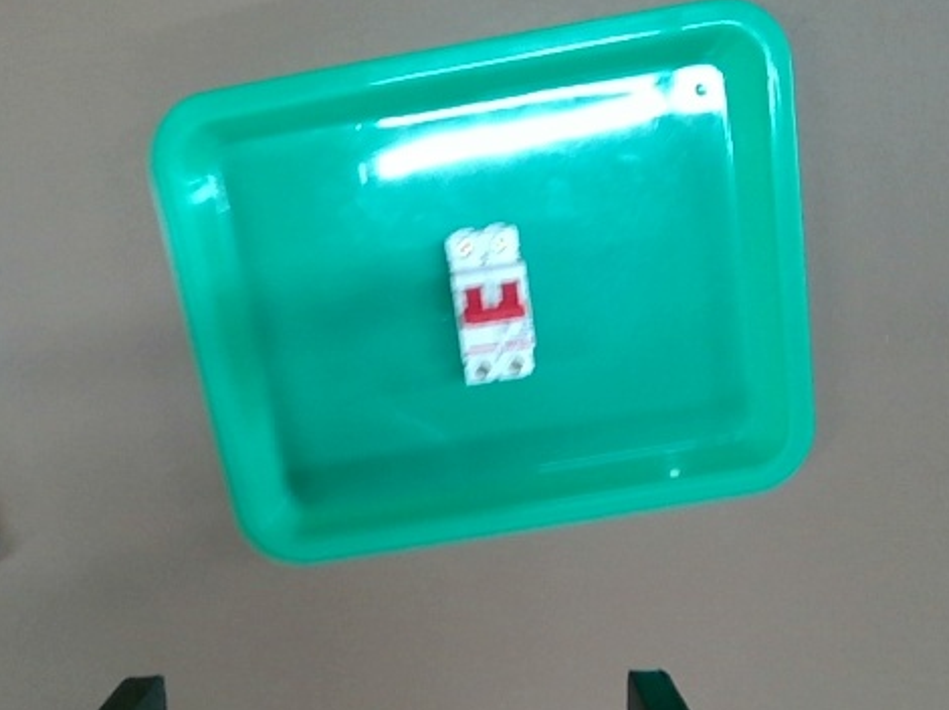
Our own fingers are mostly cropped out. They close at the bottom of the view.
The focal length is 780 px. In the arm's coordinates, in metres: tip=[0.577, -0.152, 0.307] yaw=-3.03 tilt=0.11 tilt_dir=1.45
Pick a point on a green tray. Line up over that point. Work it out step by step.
Green tray: at (630, 138)
Going straight down, the gripper lands at: (438, 388)
Gap right in the picture ≈ 0.106 m
Gap up in the picture ≈ 0.140 m
Picture right, in the arm's axes = (cos(yaw), sin(yaw)) = (cos(-3.03), sin(-3.03)) = (-0.994, -0.111)
Picture up, in the arm's axes = (-sin(yaw), cos(yaw)) = (0.111, -0.994)
Move = gap right · picture right + gap up · picture up = 0.106 · (-0.994, -0.111) + 0.140 · (0.111, -0.994) = (-0.090, -0.151) m
New position = tip + move = (0.577, -0.152) + (-0.090, -0.151) = (0.487, -0.303) m
Length of the move = √((-0.090)² + (-0.151)²) = 0.176 m
Lined up before moving (within 0.02 m)? 0.176 ≥ 0.02, so no
